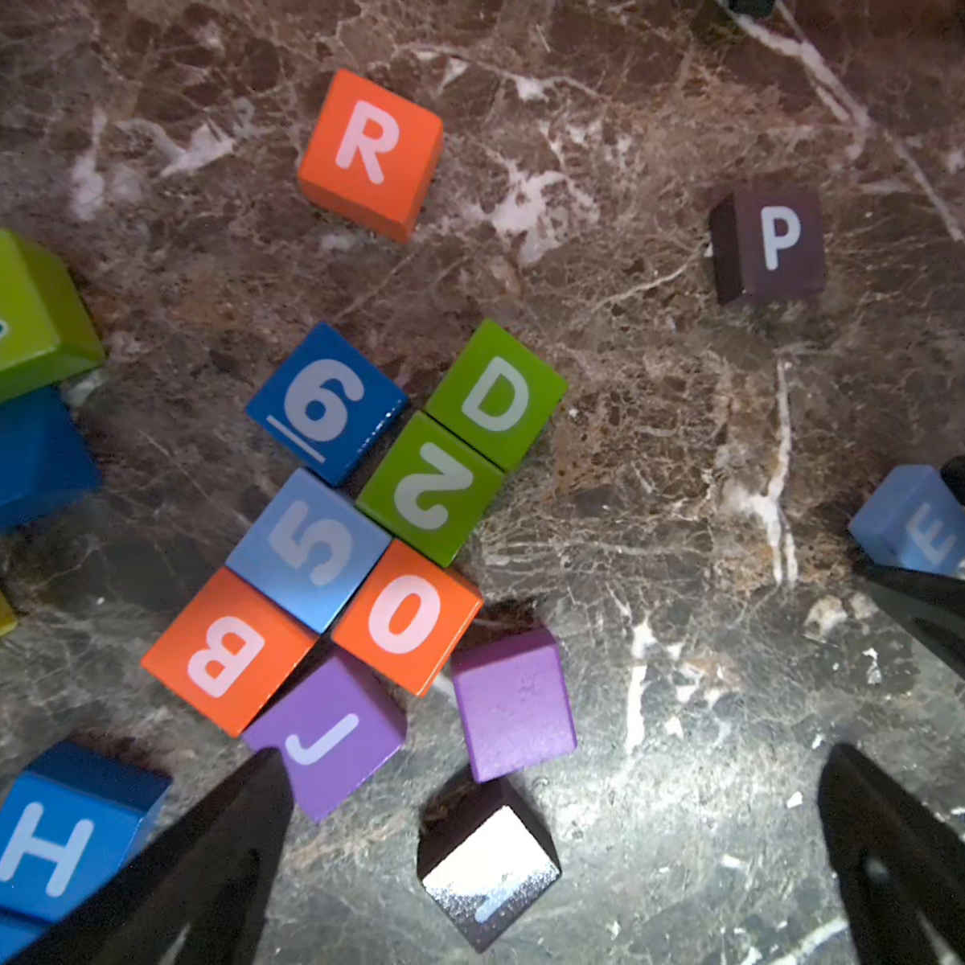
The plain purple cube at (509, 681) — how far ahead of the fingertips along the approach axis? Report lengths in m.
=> The plain purple cube at (509, 681) is 0.047 m ahead.
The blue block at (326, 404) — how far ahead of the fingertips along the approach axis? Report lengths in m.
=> The blue block at (326, 404) is 0.071 m ahead.
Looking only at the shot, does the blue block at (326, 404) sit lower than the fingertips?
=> No.
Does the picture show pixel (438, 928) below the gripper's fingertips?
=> Yes.
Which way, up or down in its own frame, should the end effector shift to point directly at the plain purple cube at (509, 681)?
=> For pointing at the plain purple cube at (509, 681), the required vertical shift in the gripper's frame is down.
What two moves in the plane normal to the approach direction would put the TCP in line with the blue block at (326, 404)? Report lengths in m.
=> Adjust 0.059 m to the left and 0.038 m up.
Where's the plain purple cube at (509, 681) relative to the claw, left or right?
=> Confirmed: left.
